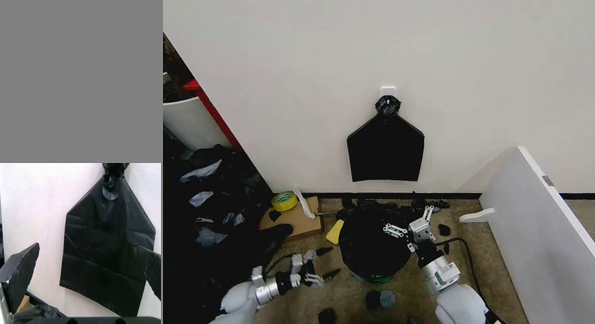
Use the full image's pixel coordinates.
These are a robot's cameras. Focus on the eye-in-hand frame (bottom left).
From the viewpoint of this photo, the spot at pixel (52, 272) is 21 inches away.
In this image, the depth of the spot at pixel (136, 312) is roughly 15 inches.
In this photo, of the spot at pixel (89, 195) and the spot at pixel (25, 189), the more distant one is the spot at pixel (25, 189).
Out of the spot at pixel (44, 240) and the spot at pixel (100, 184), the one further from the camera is the spot at pixel (44, 240).
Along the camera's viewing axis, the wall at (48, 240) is 20 inches out.
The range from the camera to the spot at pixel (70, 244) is 18 inches.
